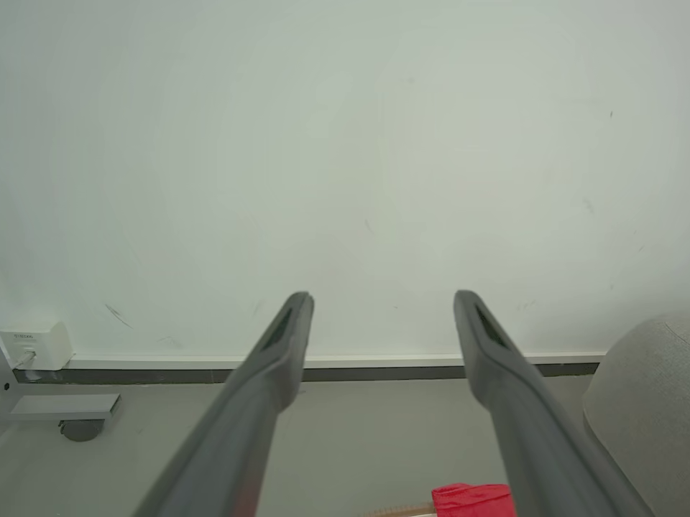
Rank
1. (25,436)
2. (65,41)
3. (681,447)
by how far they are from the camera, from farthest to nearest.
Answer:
1. (25,436)
2. (65,41)
3. (681,447)

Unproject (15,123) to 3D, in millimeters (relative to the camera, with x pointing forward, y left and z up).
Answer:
(554, 500, 206)

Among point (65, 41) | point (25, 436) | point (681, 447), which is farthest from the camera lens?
point (25, 436)

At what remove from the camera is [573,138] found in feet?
1.92

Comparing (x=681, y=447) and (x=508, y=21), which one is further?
(x=508, y=21)

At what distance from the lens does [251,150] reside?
581mm

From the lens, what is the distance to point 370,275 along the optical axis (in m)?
0.68

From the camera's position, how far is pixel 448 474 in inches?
23.29

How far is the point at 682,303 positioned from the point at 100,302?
1.28 meters

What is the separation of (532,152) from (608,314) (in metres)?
0.46

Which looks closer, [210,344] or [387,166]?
[387,166]

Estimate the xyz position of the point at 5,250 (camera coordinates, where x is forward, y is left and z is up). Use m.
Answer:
(0.634, 0.594, 0.015)

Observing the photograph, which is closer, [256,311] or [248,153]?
[248,153]

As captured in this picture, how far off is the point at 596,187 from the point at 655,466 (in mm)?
475

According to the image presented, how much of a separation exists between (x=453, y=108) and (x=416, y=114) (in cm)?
6.2

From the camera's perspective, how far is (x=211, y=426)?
0.217ft

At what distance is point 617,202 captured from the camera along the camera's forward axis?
0.64 metres

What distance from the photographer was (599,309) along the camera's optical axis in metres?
0.75

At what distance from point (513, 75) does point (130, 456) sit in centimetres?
90.9

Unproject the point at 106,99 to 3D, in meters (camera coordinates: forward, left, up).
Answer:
(0.545, 0.354, 0.237)

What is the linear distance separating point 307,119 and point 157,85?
0.733ft

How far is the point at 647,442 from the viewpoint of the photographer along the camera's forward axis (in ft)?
1.45

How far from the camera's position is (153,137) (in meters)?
0.57
